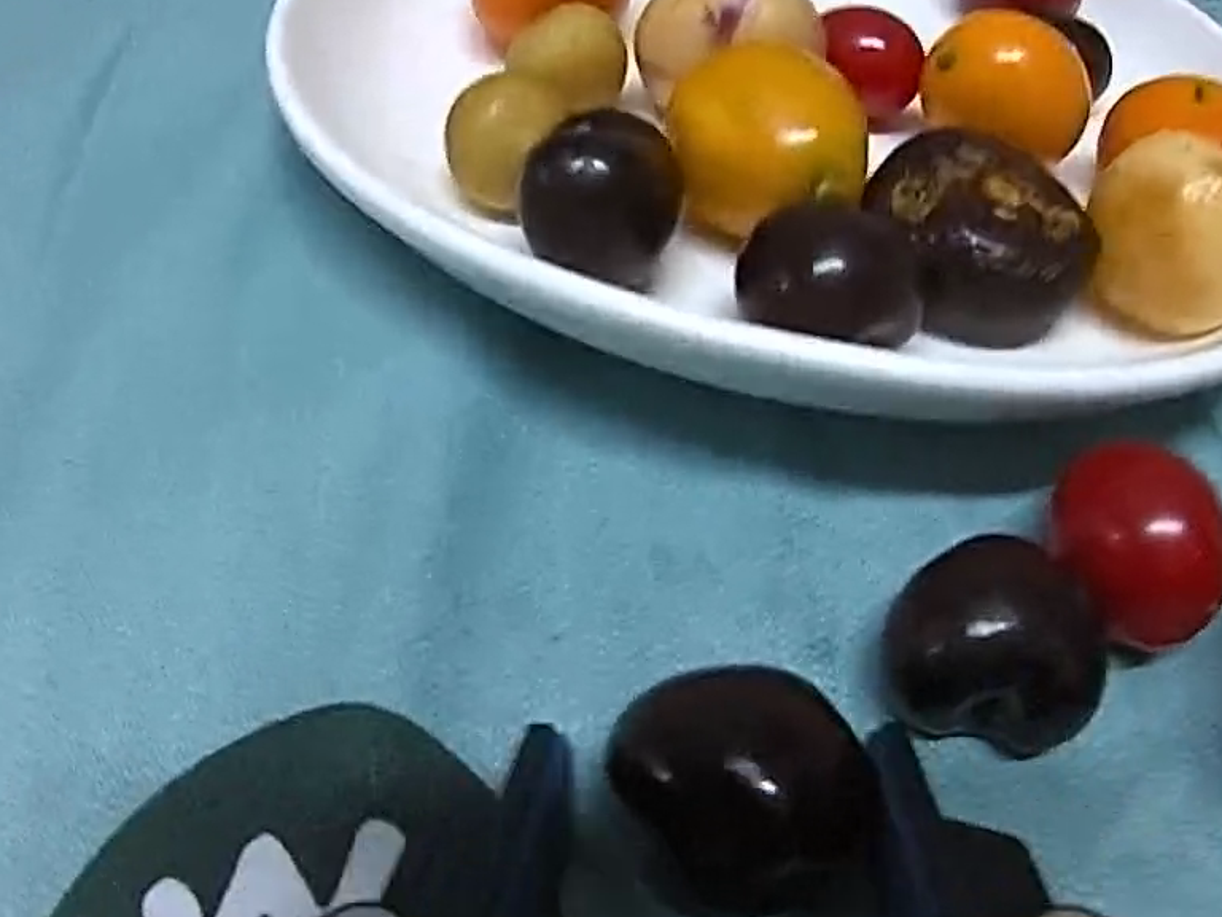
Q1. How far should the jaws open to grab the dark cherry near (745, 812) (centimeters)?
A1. 2.7 centimeters

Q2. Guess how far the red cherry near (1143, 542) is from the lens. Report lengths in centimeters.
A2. 13.3 centimeters

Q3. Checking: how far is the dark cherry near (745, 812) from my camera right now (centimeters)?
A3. 10.6 centimeters

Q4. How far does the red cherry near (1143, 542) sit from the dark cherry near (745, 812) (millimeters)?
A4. 71 millimeters

